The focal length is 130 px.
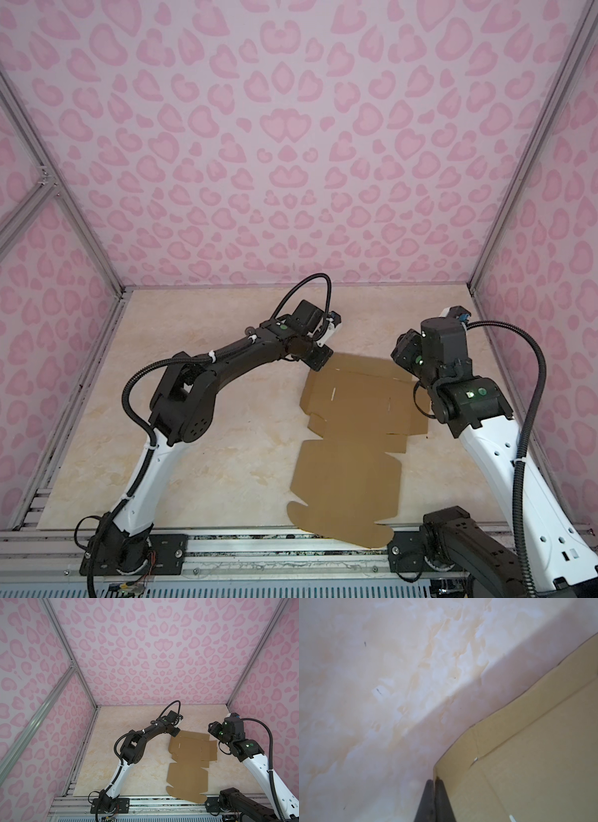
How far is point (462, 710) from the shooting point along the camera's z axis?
5.00 inches

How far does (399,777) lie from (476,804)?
71mm

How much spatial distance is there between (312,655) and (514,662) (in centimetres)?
19.0

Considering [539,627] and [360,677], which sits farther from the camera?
[539,627]

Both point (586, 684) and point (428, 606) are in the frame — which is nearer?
point (428, 606)

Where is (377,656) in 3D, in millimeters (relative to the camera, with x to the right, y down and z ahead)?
(-66, -47, 118)

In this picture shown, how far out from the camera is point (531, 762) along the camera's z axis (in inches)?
5.27

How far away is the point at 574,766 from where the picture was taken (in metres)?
0.141

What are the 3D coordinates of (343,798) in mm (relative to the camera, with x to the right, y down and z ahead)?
(-88, 69, 101)

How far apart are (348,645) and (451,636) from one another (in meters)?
0.097

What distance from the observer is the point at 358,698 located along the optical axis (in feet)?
0.365

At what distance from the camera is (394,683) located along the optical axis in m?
0.118

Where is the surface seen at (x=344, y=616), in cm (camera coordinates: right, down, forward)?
(-9.9, -8.3, 11.7)

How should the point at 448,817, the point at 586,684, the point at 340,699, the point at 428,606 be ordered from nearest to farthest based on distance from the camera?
1. the point at 448,817
2. the point at 340,699
3. the point at 428,606
4. the point at 586,684

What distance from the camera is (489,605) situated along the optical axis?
0.144 meters

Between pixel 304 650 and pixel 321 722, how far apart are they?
64mm

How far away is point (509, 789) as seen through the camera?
5.00 inches

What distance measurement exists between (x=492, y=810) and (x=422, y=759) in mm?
76

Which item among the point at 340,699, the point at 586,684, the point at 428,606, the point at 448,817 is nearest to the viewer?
the point at 448,817

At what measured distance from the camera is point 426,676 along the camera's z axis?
124 millimetres

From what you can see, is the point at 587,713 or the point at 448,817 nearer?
the point at 448,817

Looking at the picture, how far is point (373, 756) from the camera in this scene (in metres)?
0.108

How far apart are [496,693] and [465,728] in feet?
0.144
